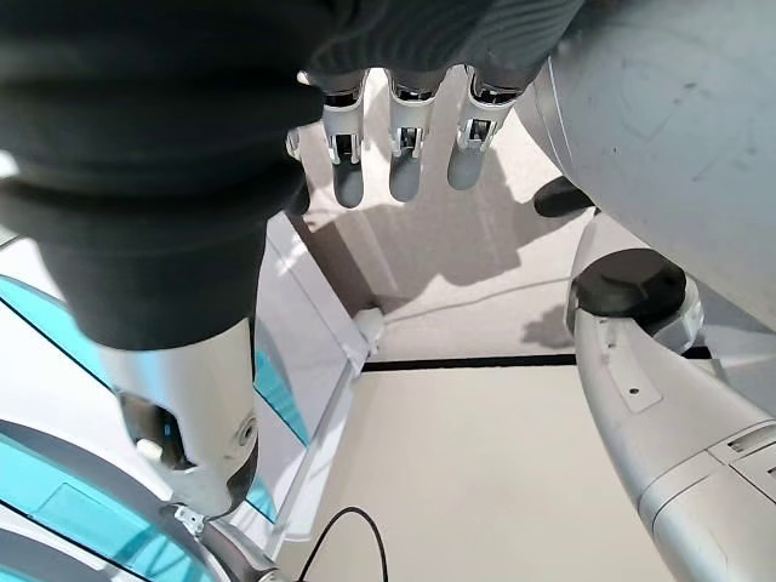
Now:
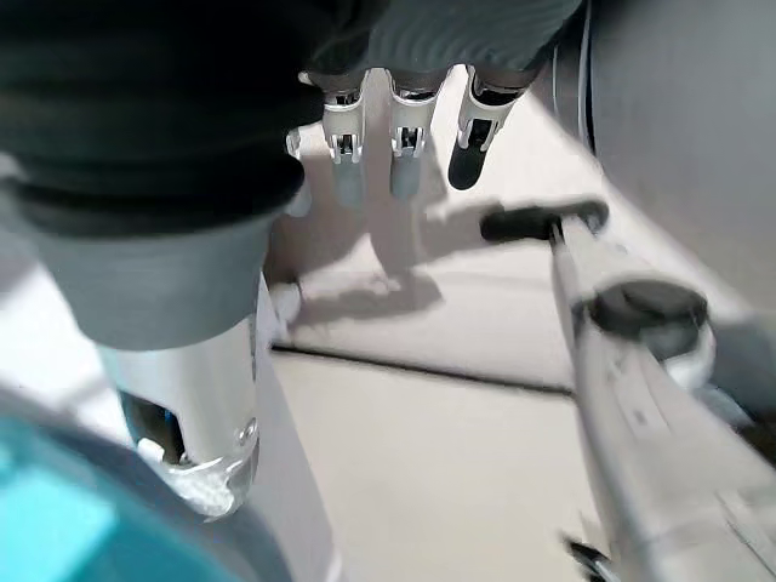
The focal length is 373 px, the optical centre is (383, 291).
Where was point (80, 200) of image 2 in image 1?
on the gripper
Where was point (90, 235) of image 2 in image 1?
on the gripper
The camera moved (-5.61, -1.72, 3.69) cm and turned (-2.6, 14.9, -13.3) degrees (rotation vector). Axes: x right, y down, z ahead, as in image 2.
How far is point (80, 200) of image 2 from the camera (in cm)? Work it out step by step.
In image 1: it moves with the camera, so can't triangulate
Depth ≈ 4.7 cm
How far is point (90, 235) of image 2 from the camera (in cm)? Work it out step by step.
In image 1: it moves with the camera, so can't triangulate
Depth ≈ 4.7 cm
